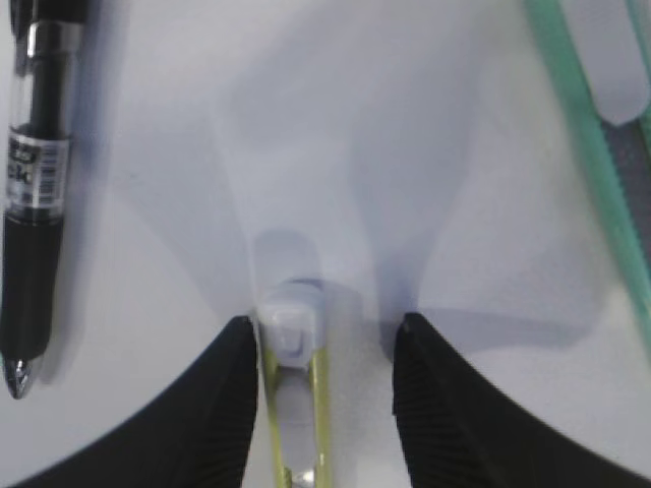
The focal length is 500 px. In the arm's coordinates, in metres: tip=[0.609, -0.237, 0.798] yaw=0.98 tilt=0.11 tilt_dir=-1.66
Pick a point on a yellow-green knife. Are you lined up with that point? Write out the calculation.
Yellow-green knife: at (294, 407)
Spot straight below the gripper: (322, 329)
Offset right in the picture ≈ -0.006 m
Offset up in the picture ≈ -0.013 m
Picture right, in the arm's axes = (cos(yaw), sin(yaw)) = (cos(0.98), sin(0.98)) = (0.557, 0.830)
Picture up, in the arm's axes = (-sin(yaw), cos(yaw)) = (-0.830, 0.557)
Move = offset right × picture right + offset up × picture up = -0.006 × (0.557, 0.830) + (-0.013) × (-0.830, 0.557) = (0.007, -0.012) m
Target = tip + move = (0.609, -0.237) + (0.007, -0.012) = (0.616, -0.249) m
Length of the move = √(0.007² + (-0.012)²) = 0.014 m
Lined up (within 0.02 m)? 0.014 < 0.02, so yes
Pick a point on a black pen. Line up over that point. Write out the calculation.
Black pen: at (36, 192)
Spot straight below the gripper: (322, 329)
Offset right in the picture ≈ -0.060 m
Offset up in the picture ≈ 0.036 m
Picture right, in the arm's axes = (cos(yaw), sin(yaw)) = (cos(0.98), sin(0.98)) = (0.557, 0.830)
Picture up, in the arm's axes = (-sin(yaw), cos(yaw)) = (-0.830, 0.557)
Move = offset right × picture right + offset up × picture up = -0.060 × (0.557, 0.830) + 0.036 × (-0.830, 0.557) = (-0.063, -0.030) m
Target = tip + move = (0.609, -0.237) + (-0.063, -0.030) = (0.546, -0.267) m
Length of the move = √((-0.063)² + (-0.030)²) = 0.070 m
Lined up before the move (within 0.02 m)? 0.070 ≥ 0.02, so no
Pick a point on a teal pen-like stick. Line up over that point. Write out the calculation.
Teal pen-like stick: at (600, 172)
Spot straight below the gripper: (322, 329)
Offset right in the picture ≈ 0.053 m
Offset up in the picture ≈ 0.044 m
Picture right, in the arm's axes = (cos(yaw), sin(yaw)) = (cos(0.98), sin(0.98)) = (0.557, 0.830)
Picture up, in the arm's axes = (-sin(yaw), cos(yaw)) = (-0.830, 0.557)
Move = offset right × picture right + offset up × picture up = 0.053 × (0.557, 0.830) + 0.044 × (-0.830, 0.557) = (-0.007, 0.068) m
Target = tip + move = (0.609, -0.237) + (-0.007, 0.068) = (0.602, -0.169) m
Length of the move = √((-0.007)² + 0.068²) = 0.068 m
Lined up before the move (within 0.02 m)? 0.068 ≥ 0.02, so no
